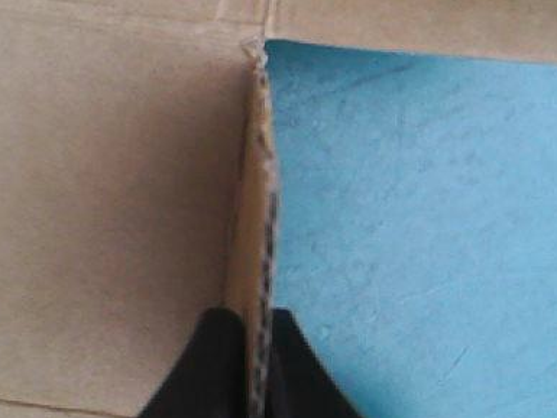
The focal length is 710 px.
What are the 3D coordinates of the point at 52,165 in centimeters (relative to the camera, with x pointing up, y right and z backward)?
(1.3, -6.9, -21.6)

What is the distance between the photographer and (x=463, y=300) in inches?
10.00

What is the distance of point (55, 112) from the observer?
8.39 inches

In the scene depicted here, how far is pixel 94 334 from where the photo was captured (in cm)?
22.6

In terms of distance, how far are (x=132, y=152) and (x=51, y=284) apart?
0.049 meters

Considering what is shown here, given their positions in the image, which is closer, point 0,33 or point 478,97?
point 0,33

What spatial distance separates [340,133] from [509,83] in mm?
60

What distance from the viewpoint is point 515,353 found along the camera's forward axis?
26.0 centimetres

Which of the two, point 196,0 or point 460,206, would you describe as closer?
point 196,0

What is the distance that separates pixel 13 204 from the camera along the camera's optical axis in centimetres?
21.8

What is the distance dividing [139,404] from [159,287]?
0.039 meters

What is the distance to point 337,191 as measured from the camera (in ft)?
0.793

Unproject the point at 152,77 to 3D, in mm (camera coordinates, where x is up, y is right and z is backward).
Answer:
(40, -38, -211)

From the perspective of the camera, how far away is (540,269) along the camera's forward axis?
0.257 m

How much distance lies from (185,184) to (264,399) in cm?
12.9

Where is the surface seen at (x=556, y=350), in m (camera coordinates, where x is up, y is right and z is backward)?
(-0.050, 0.097, -0.262)

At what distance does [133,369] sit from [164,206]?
5.4 centimetres

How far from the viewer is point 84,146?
21.5cm

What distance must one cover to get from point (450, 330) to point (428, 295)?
0.58 inches

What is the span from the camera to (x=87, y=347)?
22.7 cm
